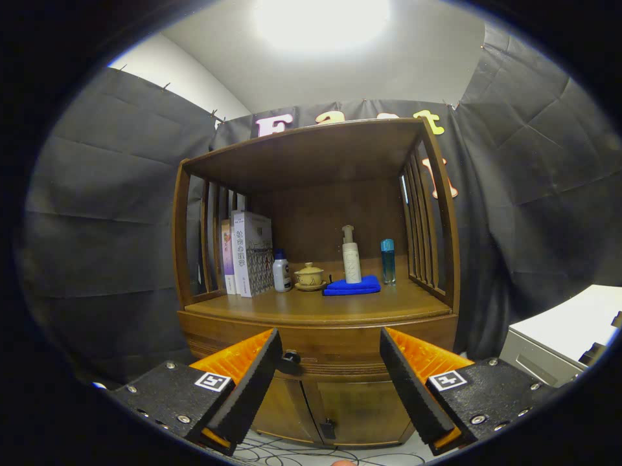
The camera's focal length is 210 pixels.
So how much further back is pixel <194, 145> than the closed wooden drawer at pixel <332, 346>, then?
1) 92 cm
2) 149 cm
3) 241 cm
1) 92 cm
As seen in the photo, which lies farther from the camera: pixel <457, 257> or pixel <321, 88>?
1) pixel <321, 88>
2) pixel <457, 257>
1) pixel <321, 88>
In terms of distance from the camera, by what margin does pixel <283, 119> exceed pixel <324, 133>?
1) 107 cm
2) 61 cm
1) 107 cm
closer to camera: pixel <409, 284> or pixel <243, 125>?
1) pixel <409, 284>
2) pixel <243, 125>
1) pixel <409, 284>
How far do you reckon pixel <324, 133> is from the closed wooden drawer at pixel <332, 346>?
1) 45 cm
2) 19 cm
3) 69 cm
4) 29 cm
1) 45 cm
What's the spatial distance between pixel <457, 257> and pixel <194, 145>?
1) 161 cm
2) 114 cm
1) 161 cm
